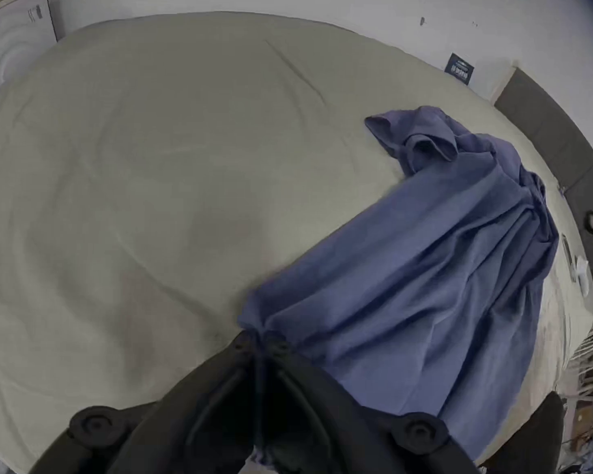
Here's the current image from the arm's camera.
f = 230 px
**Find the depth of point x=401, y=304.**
14.5cm

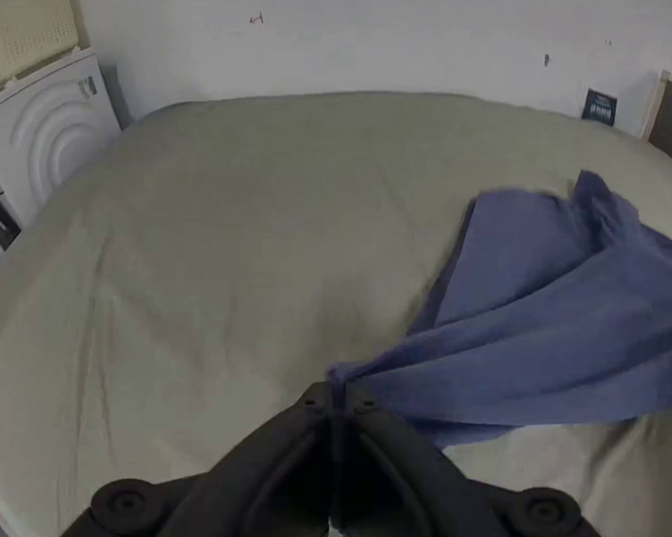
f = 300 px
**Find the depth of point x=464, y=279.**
27.3cm

